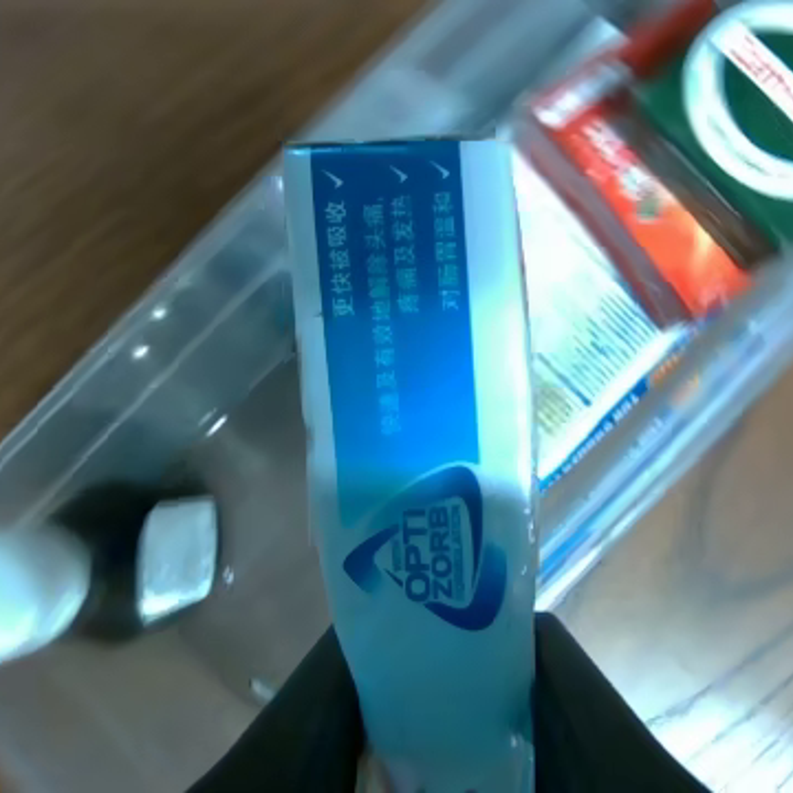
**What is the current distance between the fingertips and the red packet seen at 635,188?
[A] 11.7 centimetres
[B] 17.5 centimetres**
[B]

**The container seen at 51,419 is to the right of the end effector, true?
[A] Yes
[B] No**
[B]

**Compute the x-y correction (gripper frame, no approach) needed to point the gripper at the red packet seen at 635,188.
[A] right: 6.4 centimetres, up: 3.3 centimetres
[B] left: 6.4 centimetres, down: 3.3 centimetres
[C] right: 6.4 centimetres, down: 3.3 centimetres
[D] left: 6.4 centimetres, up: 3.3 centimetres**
[A]

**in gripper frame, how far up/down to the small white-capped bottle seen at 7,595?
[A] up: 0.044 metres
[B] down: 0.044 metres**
[B]

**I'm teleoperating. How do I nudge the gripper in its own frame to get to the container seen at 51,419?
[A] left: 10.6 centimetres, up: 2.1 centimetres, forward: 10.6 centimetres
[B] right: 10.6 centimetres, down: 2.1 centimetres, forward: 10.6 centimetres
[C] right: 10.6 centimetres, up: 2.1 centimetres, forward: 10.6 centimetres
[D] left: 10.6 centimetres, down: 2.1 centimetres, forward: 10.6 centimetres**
[D]

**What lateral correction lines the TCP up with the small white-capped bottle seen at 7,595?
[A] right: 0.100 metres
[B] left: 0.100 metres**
[B]

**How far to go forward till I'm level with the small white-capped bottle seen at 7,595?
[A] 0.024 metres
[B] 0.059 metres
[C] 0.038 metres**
[B]

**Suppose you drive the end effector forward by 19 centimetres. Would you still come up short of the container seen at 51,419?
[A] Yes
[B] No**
[B]

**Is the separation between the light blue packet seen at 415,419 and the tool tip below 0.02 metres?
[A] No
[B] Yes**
[A]

